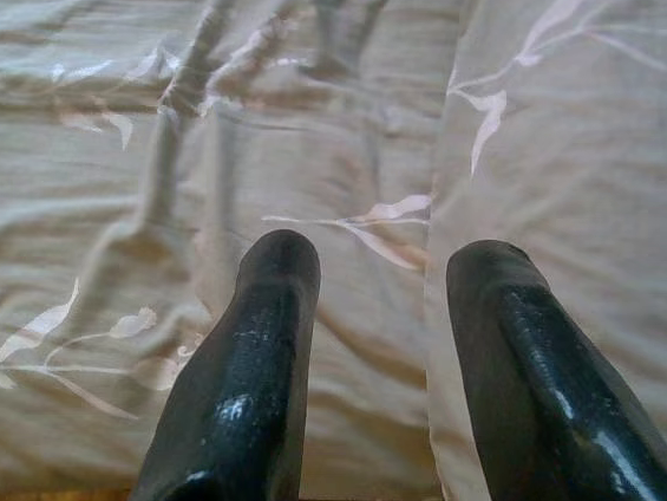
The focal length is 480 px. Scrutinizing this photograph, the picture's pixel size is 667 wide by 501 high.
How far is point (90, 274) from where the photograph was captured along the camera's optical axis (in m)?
0.344

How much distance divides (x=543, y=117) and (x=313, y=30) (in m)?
0.225

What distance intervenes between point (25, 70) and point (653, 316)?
1.582 ft

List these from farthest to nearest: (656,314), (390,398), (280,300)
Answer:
(390,398), (656,314), (280,300)

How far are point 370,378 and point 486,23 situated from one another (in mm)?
274

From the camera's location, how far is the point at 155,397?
1.061ft

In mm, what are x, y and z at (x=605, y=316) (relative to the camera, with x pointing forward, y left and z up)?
(216, -125, -30)

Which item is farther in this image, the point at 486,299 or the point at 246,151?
the point at 246,151

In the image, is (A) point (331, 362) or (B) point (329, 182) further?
(B) point (329, 182)

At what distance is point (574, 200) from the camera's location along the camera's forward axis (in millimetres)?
237

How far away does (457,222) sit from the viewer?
316mm

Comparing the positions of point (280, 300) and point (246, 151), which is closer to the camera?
point (280, 300)

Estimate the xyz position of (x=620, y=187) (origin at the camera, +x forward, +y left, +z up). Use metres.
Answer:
(0.234, -0.144, 0.032)

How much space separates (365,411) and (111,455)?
169 millimetres

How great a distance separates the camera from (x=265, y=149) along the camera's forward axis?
1.229 ft

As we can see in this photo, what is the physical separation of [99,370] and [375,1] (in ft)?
1.253

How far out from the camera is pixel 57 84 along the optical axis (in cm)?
39.6

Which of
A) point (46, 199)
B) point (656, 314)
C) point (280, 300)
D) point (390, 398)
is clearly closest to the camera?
point (280, 300)

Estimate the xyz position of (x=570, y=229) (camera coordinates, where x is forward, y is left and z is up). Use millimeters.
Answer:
(232, -117, 10)

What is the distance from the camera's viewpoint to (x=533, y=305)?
0.236ft

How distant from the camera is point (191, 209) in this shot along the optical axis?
35.8 centimetres

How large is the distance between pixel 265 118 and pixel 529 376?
353 millimetres

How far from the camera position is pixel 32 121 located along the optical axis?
0.386m
